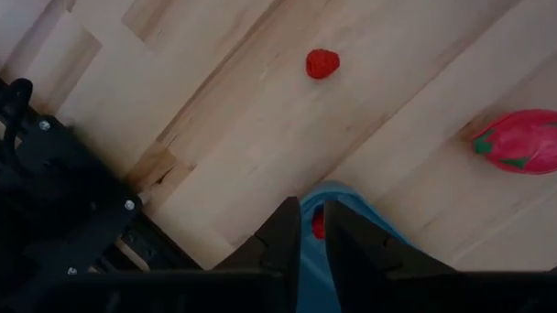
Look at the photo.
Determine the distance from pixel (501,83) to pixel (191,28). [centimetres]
That's roughly 26.0 centimetres.
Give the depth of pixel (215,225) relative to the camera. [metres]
Somewhere near 0.295 metres.
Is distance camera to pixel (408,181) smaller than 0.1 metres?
nope
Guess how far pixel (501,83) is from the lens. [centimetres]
Somewhere near 23.0 centimetres.
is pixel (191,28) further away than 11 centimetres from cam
yep
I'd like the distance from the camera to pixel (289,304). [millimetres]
Close to 68 millimetres.
